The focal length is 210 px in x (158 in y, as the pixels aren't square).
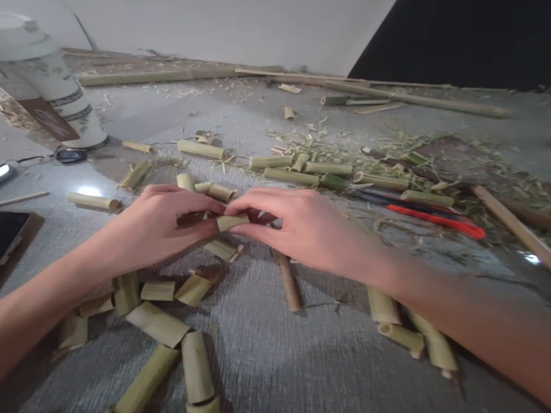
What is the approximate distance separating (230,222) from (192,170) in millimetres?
153

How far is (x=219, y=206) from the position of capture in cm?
21.7

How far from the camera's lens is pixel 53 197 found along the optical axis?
225 millimetres

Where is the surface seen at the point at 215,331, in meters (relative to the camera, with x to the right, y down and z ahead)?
(-0.057, 0.154, 0.198)

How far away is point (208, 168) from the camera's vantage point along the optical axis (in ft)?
1.004

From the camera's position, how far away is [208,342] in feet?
0.633

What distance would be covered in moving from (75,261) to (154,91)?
1.571 ft

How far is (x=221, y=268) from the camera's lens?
0.758 ft

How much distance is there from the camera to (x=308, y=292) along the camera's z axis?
24.0cm

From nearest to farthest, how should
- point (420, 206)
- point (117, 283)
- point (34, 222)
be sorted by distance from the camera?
point (117, 283) < point (34, 222) < point (420, 206)

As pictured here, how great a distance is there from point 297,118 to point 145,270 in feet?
1.433

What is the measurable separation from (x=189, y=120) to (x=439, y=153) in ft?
1.527

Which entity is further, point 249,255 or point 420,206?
point 420,206

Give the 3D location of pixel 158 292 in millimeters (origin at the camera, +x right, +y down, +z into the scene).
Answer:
(-112, 111, 191)

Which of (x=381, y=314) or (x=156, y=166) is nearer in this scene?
(x=381, y=314)

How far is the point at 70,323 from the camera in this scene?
6.30 inches

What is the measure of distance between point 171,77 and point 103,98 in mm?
167

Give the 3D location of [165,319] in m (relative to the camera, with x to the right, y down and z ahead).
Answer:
(-0.097, 0.131, 0.177)

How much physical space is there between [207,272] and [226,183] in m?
0.157

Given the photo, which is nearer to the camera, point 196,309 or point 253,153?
point 196,309

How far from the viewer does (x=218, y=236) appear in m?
0.249

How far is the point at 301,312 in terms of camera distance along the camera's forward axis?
0.226 m

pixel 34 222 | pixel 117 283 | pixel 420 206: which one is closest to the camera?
pixel 117 283
